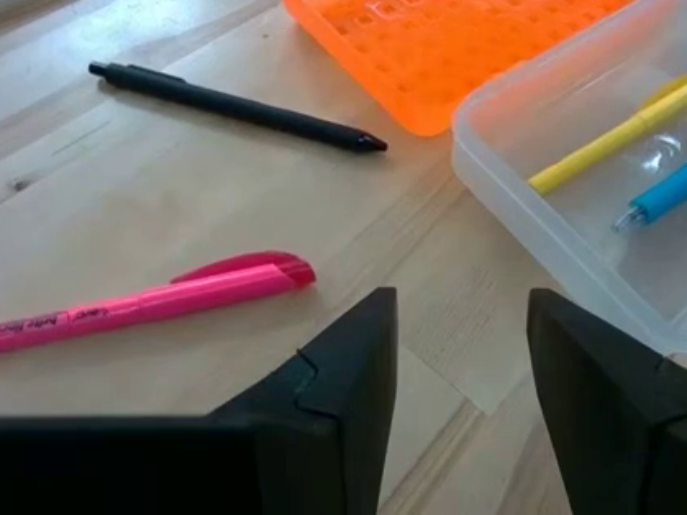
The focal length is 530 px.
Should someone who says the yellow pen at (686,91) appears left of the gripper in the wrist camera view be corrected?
Yes
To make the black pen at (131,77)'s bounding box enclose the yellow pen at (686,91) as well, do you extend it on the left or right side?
Right
